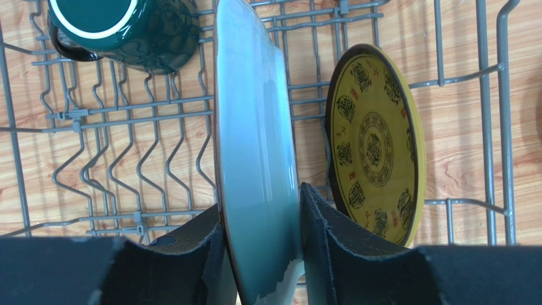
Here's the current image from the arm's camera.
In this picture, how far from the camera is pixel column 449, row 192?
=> 268 mm or so.
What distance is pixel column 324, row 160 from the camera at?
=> It's 279 mm away.
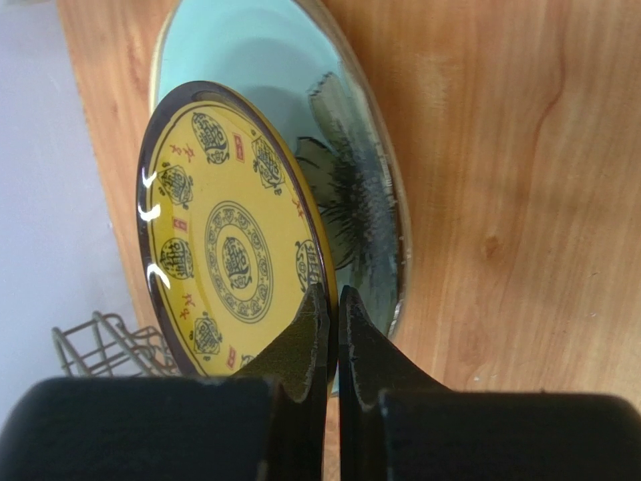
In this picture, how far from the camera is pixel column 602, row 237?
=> 132 mm or so.
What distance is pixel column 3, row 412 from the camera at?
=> It's 483 mm away.
